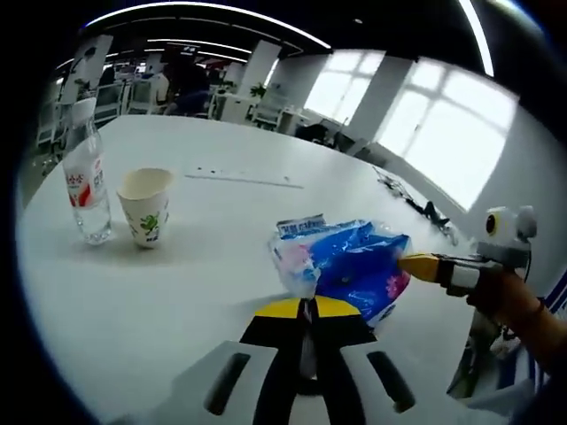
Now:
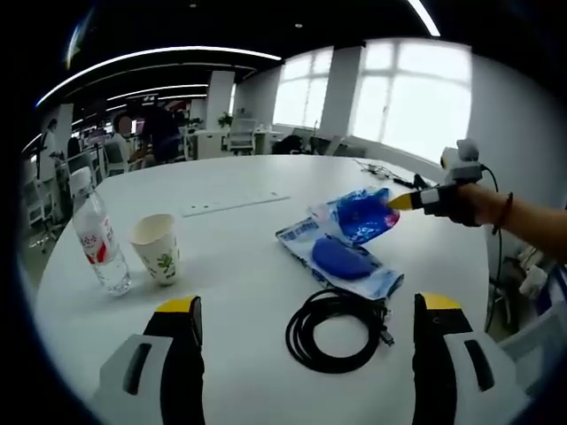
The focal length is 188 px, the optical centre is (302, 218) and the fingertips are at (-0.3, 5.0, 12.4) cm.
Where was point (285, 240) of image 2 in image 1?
[283, 235]
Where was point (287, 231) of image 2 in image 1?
[290, 224]
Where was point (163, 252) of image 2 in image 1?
[149, 213]
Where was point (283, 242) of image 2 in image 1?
[279, 238]
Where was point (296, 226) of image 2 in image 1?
[301, 220]
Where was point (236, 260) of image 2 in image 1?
[227, 240]
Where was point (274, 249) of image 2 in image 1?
[268, 241]
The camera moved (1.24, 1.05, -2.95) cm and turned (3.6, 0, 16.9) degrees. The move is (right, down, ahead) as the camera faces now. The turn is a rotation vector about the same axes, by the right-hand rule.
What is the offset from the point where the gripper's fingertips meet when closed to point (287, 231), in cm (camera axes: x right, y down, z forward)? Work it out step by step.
In image 1: (290, 224)
Lens distortion: small
Without the rotation = (290, 224) rotated by (-3.6, 0, -16.9) degrees = (294, 239)
Disparity in y = 239 - 231 = 8 px, too small to triangulate
Depth by eye ~ 33.7 cm
Right of the camera = (x - centre x) * depth / focal length = (287 - 302) * 33.7 / 188 = -2.7 cm
Down from the camera = (y - centre y) * depth / focal length = (231 - 218) * 33.7 / 188 = 2.3 cm
From the fingertips = (right, down, depth) - fingertips = (-2.7, 2.3, 33.7) - (-0.3, 5.0, 12.4) = (-2.4, -2.7, 21.3) cm
Is that point where the fingertips would close? no
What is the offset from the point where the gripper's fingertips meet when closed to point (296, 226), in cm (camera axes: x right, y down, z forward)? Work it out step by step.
In image 1: (301, 220)
Lens distortion: small
Without the rotation = (301, 220) rotated by (-3.6, 0, -16.9) degrees = (303, 232)
Disparity in x = 303 - 296 = 7 px, too small to triangulate
Depth by eye ~ 35.1 cm
Right of the camera = (x - centre x) * depth / focal length = (296 - 302) * 35.1 / 188 = -1.1 cm
Down from the camera = (y - centre y) * depth / focal length = (226 - 218) * 35.1 / 188 = 1.5 cm
From the fingertips = (right, down, depth) - fingertips = (-1.1, 1.5, 35.1) - (-0.3, 5.0, 12.4) = (-0.8, -3.5, 22.7) cm
Is that point where the fingertips would close? no
